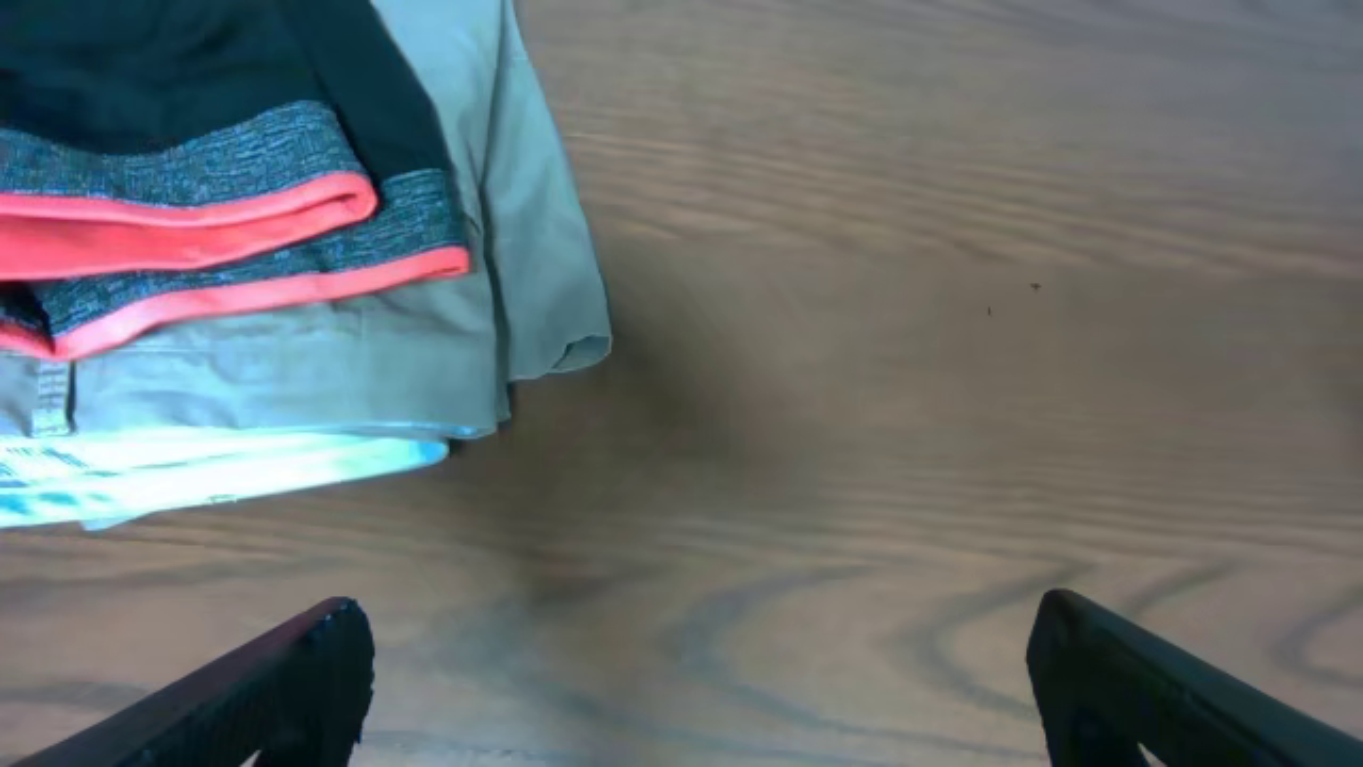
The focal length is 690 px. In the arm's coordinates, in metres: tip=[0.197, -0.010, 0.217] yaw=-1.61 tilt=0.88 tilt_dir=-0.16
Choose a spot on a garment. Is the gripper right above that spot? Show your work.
Garment: pixel (329, 82)
Spot straight below the gripper: (611, 667)
Offset right in the picture: about -0.135 m
Offset up in the picture: about 0.227 m
Picture right, in the arm's axes = (cos(yaw), sin(yaw)) = (cos(-1.61), sin(-1.61)) = (-0.039, -0.999)
Picture up, in the arm's axes = (-sin(yaw), cos(yaw)) = (0.999, -0.039)
Move = offset right * picture right + offset up * picture up = -0.135 * (-0.039, -0.999) + 0.227 * (0.999, -0.039) = (0.232, 0.126) m
Target = tip + move = (0.197, -0.010) + (0.232, 0.126) = (0.429, 0.116) m
Distance to move = sqrt(0.232^2 + 0.126^2) = 0.264 m
Lined up (within 0.02 m)? 0.264 >= 0.02, so no
